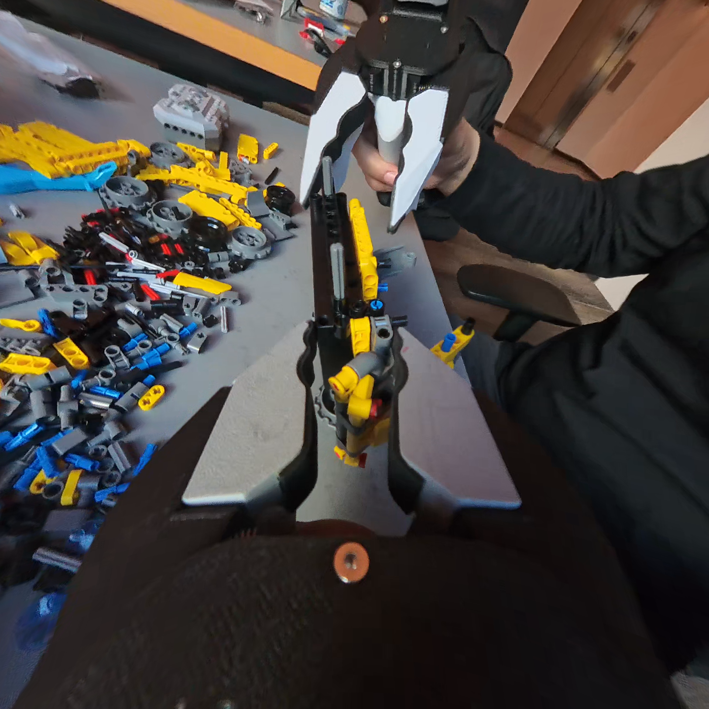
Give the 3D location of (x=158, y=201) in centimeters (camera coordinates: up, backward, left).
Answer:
(14.3, -27.7, 18.2)

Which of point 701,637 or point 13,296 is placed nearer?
point 13,296

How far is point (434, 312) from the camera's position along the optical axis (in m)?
0.321

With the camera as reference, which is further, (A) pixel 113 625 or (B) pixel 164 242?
(B) pixel 164 242

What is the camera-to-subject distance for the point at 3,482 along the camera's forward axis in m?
0.131

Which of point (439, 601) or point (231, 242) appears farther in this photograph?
point (231, 242)

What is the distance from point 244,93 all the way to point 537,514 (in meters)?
0.677

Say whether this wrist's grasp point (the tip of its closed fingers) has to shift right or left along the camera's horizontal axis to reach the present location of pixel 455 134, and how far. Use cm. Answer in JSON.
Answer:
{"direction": "right", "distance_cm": 8.4}

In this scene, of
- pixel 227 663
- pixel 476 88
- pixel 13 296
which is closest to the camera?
pixel 227 663

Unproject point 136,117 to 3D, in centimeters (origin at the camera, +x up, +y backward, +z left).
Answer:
(27.4, -34.5, 25.3)

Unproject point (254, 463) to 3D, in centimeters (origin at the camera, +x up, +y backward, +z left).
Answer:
(-2.6, -7.0, 2.4)

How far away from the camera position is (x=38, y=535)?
0.413 ft

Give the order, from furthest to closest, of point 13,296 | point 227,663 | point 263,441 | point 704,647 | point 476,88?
point 476,88
point 704,647
point 13,296
point 263,441
point 227,663

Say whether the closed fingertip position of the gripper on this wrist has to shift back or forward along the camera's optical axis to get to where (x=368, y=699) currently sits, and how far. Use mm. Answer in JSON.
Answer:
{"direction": "back", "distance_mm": 115}

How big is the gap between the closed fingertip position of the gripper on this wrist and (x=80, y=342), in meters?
0.166

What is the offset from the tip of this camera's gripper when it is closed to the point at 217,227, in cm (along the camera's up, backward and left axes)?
(9.6, -10.8, 12.0)

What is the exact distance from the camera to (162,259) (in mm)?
232

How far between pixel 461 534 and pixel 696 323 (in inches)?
13.97

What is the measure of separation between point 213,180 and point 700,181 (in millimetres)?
489

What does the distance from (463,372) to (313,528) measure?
0.190 metres

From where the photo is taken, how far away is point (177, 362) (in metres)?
0.191

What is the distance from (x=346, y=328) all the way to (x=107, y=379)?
141 mm

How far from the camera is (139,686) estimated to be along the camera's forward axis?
0.125 feet

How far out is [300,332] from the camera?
121 mm

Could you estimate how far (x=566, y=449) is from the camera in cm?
30.5

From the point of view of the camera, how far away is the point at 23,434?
0.140 meters

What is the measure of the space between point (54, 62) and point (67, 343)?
0.372m
